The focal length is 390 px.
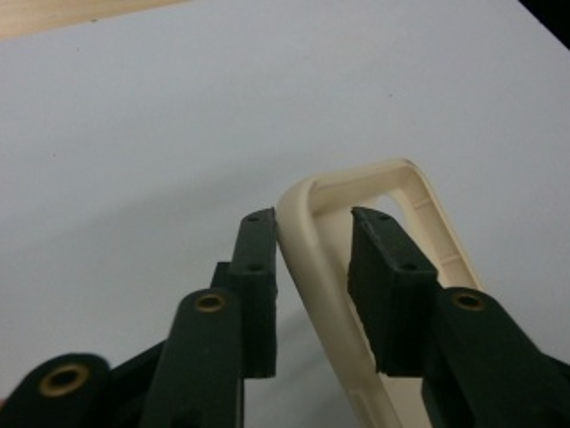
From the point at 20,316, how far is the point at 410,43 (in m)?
0.34

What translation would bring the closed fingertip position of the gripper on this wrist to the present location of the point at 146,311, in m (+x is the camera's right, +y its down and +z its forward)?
(-0.078, 0.041, 0.081)

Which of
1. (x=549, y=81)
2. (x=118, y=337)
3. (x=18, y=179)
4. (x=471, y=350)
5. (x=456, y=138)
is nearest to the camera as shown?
(x=471, y=350)

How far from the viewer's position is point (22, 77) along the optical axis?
0.23m

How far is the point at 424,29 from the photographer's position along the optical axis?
34.7cm

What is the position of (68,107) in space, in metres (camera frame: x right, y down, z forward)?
(-0.132, -0.065, 0.234)

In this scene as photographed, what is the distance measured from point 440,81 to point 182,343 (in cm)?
32.7

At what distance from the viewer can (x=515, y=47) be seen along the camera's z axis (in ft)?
1.20

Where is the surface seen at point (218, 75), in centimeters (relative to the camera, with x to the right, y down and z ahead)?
(-4.7, -9.7, 27.1)

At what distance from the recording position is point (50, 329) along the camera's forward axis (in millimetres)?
180

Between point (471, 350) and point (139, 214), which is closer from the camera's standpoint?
point (471, 350)

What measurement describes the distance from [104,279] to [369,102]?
0.718ft

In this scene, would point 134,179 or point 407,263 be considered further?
point 134,179

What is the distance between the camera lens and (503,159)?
0.987 feet

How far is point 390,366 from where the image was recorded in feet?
0.26

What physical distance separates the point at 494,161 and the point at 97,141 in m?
0.28

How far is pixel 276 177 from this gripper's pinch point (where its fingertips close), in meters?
0.14

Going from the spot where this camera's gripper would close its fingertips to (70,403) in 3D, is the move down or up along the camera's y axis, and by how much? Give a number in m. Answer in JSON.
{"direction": "down", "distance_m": 0.019}

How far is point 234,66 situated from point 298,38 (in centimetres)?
6.4

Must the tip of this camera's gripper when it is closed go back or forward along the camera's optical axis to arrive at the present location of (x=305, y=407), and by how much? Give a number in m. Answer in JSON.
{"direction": "forward", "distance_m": 0.079}

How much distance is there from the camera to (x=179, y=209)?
22.2 centimetres

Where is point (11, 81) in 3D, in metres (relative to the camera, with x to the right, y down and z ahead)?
(-0.167, -0.081, 0.232)

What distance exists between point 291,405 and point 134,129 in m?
0.18

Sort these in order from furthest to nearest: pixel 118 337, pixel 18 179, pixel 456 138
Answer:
pixel 456 138
pixel 18 179
pixel 118 337

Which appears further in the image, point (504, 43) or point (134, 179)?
point (504, 43)

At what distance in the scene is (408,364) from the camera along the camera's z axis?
3.13 inches

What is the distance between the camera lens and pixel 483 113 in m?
0.32
